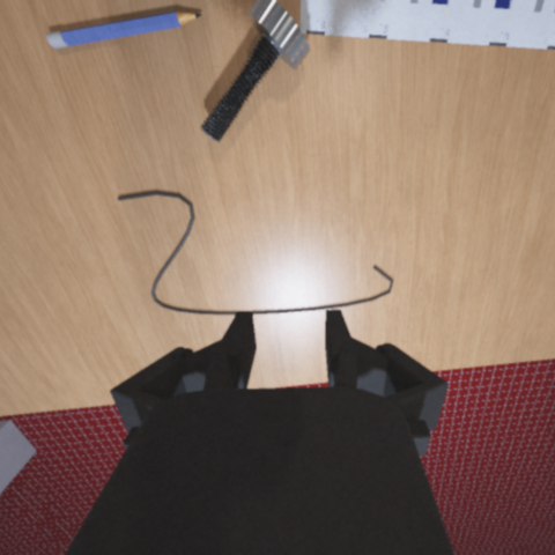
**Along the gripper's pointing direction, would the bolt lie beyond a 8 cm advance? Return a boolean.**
True

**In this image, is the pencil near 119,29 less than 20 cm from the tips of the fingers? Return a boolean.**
False

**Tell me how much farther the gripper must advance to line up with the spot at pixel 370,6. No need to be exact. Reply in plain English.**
Measured along the approach axis, the fingertips are short of the spot at pixel 370,6 by 19 cm.

